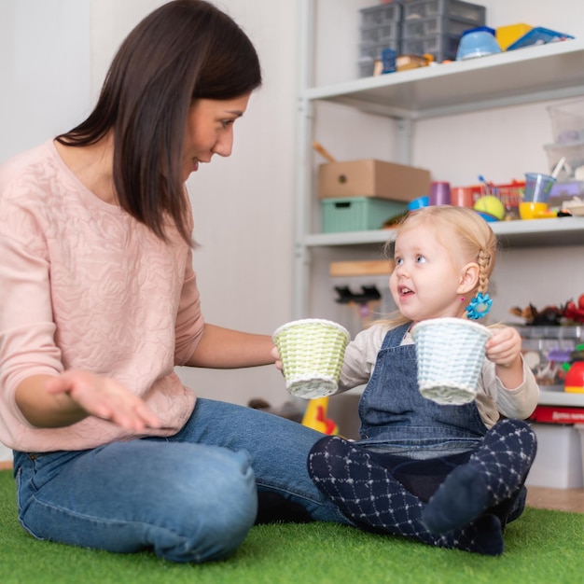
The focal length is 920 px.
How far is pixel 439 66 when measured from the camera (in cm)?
234

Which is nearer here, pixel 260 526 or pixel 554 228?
pixel 260 526

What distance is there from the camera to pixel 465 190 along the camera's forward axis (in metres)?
2.38

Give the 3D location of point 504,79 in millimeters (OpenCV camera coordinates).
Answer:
(560, -560, 2439)

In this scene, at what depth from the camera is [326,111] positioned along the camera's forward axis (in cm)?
268

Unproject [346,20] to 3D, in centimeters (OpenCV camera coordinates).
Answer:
(16, -79, 270)

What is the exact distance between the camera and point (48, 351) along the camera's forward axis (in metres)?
1.14

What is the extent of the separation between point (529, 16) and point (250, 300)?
1119 mm

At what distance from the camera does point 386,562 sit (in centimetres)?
116

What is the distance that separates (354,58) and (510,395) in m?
1.65

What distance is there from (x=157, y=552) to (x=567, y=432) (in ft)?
4.34

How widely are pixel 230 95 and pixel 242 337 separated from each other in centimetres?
45

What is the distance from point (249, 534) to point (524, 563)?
39cm

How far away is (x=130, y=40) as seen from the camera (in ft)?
4.10

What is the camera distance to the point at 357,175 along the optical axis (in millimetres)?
2504

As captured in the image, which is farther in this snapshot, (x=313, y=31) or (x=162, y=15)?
(x=313, y=31)

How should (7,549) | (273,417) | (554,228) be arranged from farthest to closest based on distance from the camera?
(554,228), (273,417), (7,549)

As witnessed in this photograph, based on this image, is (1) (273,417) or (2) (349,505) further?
(1) (273,417)

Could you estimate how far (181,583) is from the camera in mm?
1022

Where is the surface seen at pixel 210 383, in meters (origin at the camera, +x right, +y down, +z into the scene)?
(-0.21, 0.23, 2.34)

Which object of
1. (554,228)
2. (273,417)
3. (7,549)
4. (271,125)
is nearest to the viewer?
(7,549)

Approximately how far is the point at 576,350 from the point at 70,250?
1.34 m

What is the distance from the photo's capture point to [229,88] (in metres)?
1.27
